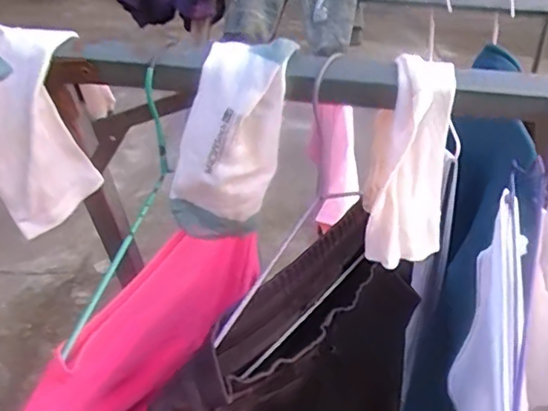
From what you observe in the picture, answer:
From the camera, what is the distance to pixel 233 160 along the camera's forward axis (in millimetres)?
419

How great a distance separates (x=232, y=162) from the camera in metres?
0.42

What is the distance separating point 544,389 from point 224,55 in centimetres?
50.7

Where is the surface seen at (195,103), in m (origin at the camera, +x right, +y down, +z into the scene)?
(-0.056, -0.073, 0.410)

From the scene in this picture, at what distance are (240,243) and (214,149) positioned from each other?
0.768 feet

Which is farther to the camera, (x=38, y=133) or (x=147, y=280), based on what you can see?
(x=147, y=280)

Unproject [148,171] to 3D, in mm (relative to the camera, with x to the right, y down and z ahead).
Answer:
(-120, -33, 546)

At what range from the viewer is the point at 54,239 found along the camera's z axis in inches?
90.35

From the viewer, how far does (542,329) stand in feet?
2.02

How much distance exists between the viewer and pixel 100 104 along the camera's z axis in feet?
1.57

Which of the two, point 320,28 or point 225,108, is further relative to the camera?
point 320,28

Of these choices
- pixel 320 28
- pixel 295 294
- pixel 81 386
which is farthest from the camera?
pixel 320 28

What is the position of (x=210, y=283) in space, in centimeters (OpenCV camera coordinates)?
(-6.3, 7.8, 57.0)

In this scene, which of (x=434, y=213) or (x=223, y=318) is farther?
(x=434, y=213)

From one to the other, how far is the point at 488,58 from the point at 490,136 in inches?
7.10

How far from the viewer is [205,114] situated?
41.1cm

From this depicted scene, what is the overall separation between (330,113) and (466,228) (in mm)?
497

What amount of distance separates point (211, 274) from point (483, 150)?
444mm

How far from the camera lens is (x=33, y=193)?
46.4cm

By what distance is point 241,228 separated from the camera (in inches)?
18.27

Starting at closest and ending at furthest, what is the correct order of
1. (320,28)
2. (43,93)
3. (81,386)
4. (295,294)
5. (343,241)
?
(81,386) → (43,93) → (295,294) → (343,241) → (320,28)

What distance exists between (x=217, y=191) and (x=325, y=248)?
0.13 meters

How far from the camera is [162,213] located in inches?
17.40
